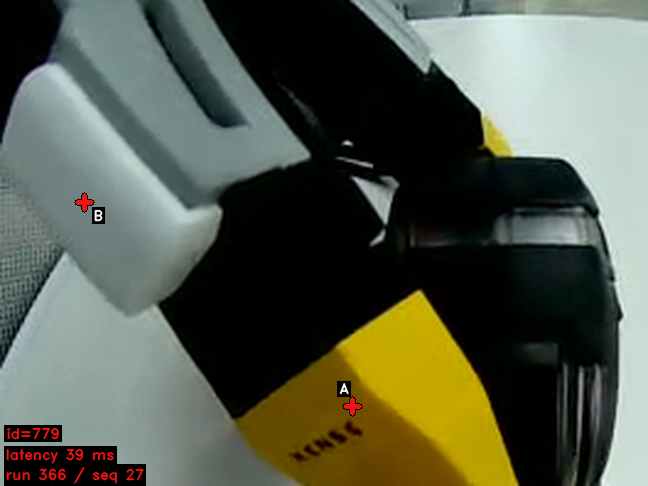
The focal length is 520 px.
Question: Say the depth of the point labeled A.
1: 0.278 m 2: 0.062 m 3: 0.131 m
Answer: 2: 0.062 m

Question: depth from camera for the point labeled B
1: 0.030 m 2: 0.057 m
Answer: 2: 0.057 m

